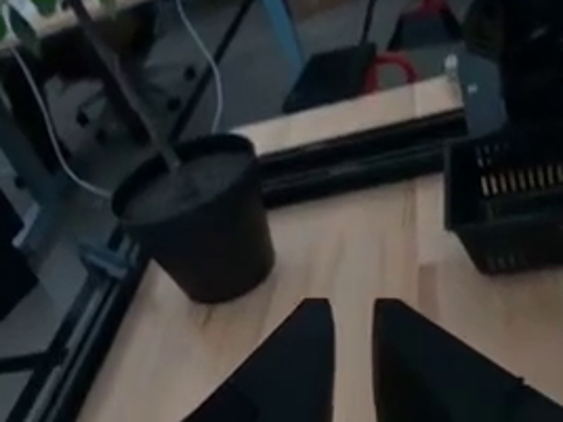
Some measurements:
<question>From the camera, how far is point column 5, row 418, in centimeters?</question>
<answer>approx. 190.5 cm</answer>
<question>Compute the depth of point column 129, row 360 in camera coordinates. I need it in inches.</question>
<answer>approx. 20.6 in</answer>
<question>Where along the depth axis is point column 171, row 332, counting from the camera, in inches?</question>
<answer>approx. 21.0 in</answer>
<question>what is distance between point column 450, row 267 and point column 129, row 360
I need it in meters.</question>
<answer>approx. 0.252 m</answer>
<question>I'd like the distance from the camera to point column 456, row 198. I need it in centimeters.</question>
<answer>approx. 46.6 cm</answer>
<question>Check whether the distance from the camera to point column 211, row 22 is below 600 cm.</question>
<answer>yes</answer>
